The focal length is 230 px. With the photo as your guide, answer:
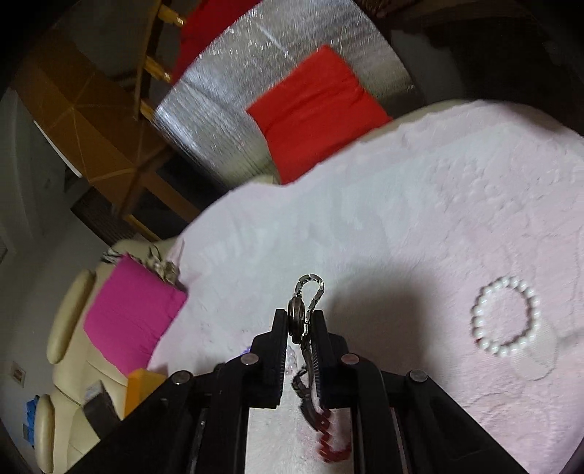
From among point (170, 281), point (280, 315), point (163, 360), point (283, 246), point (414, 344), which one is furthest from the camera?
point (170, 281)

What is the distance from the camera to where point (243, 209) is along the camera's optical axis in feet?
1.88

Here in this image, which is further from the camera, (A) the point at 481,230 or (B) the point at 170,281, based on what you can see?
(B) the point at 170,281

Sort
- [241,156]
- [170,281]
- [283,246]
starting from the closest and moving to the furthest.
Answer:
[283,246], [170,281], [241,156]

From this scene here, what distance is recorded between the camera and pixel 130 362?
51.0 centimetres

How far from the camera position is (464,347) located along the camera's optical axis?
0.12m

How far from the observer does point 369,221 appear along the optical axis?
10.93 inches

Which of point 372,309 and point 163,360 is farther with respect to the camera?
point 163,360

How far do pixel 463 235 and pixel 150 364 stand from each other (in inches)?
31.31

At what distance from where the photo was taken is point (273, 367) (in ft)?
0.26

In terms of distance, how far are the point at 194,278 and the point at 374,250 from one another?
61.0 centimetres

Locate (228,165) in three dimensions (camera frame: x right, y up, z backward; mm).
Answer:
(-317, 433, -976)

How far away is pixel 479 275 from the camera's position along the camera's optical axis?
5.64 inches

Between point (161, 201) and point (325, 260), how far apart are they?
941 millimetres

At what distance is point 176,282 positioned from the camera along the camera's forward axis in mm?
734

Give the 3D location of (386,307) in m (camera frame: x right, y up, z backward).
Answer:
(0.085, -0.047, -0.192)

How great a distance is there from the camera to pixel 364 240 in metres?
0.26

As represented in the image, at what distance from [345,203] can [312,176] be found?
0.20 meters

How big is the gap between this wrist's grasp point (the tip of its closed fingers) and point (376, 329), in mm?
97

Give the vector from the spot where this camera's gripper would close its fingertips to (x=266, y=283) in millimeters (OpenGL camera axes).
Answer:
(-47, -6, -225)

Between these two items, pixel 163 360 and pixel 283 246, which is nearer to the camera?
pixel 283 246

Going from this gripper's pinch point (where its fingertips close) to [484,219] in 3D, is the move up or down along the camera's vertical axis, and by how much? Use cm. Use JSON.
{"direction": "up", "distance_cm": 7.4}

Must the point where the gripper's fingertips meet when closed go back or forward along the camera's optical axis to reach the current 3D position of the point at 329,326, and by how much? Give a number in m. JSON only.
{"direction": "forward", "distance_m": 0.095}

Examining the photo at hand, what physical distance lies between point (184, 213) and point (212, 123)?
1.439 ft

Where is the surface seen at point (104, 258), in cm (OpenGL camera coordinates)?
(-101.8, -0.9, -87.4)

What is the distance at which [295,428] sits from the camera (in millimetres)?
169

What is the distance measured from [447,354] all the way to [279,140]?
0.74m
